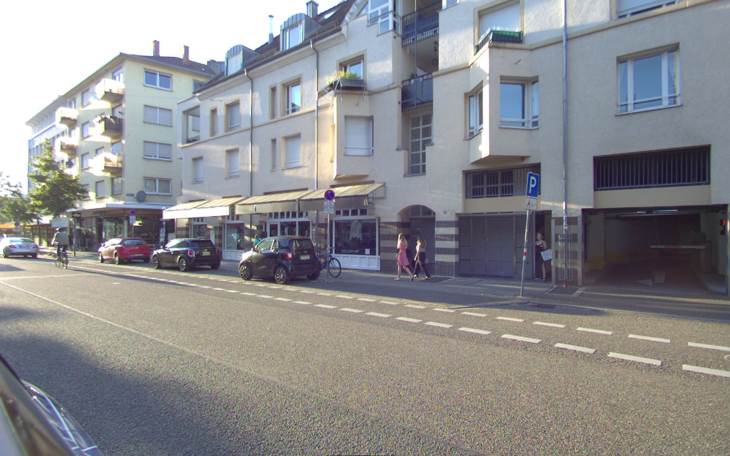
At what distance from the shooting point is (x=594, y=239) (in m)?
15.1

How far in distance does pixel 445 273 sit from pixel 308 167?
333 inches

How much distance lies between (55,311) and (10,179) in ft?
166

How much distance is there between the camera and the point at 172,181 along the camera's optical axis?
34315 mm

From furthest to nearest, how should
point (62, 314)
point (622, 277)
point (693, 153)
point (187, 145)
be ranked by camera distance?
point (187, 145), point (622, 277), point (693, 153), point (62, 314)

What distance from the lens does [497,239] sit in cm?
1421

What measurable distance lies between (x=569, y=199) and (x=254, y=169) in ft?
51.4

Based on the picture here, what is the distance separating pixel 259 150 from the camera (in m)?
20.8

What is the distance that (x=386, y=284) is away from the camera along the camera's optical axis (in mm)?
12655

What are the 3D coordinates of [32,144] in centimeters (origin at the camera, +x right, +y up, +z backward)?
(-4470, 1087, -5190)

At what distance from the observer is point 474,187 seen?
1466 centimetres

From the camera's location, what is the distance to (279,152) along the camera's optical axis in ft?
64.9

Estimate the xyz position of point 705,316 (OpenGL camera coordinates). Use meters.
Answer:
(6.85, -1.72, -7.51)

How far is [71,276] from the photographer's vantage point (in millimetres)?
13682

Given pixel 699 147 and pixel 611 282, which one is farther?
pixel 611 282

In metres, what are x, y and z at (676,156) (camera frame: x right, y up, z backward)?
(10.40, 2.22, -12.42)

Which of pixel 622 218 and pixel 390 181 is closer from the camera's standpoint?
pixel 390 181

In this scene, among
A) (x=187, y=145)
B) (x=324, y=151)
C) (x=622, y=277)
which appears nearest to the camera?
(x=622, y=277)

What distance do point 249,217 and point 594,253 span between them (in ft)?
54.9

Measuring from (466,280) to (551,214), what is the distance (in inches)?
165

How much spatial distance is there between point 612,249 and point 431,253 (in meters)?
9.61

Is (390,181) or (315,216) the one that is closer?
(390,181)

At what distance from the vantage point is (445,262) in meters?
13.9
